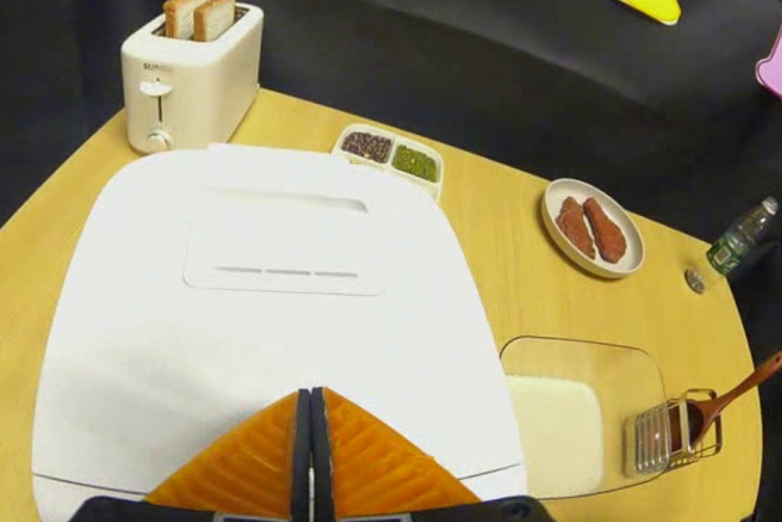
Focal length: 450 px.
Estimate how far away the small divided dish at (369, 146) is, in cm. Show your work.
Physical size ≈ 14.5 cm
Edges: (343, 133), (443, 179)
Size in pixels = √((443 - 343)² + (179 - 133)²) = 110 px
Depth = focal length × physical size / size in pixels = 450 × 14.5 / 110 = 59.3 cm
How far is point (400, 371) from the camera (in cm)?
17.6
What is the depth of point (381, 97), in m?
0.708
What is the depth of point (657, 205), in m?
0.713
